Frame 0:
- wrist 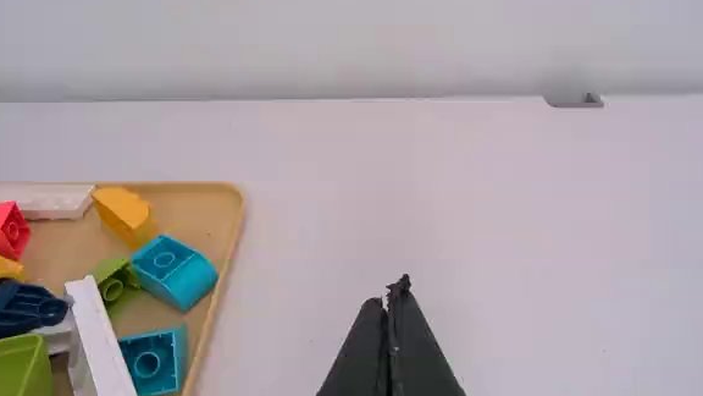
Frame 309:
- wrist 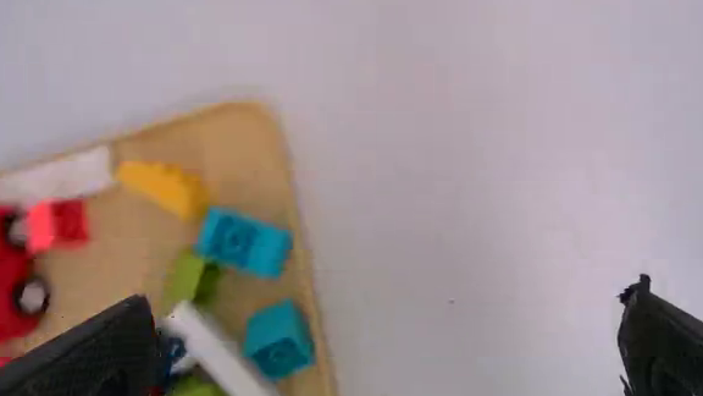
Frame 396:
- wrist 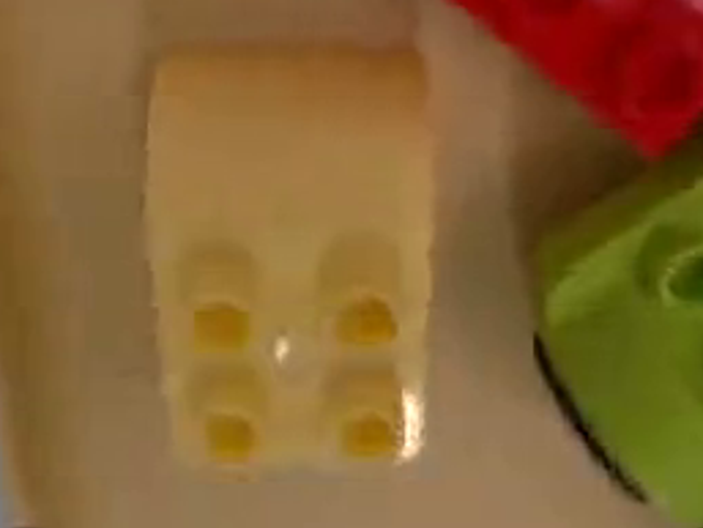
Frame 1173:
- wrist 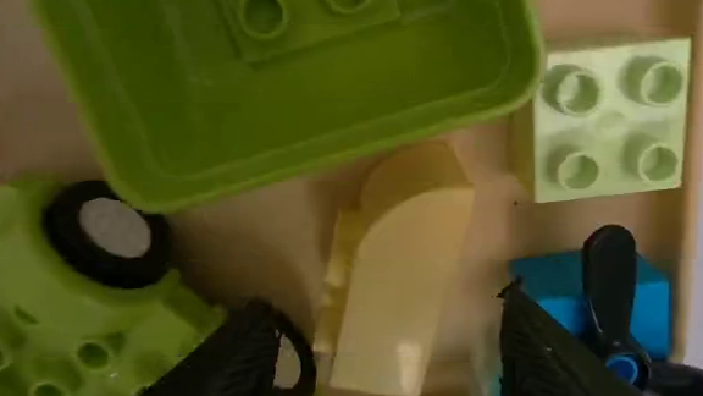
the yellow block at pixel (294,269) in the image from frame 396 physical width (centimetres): 3.4
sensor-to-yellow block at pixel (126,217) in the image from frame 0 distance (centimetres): 33.9
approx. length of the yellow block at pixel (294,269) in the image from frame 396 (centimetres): 5.3
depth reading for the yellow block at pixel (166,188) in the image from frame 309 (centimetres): 31.3
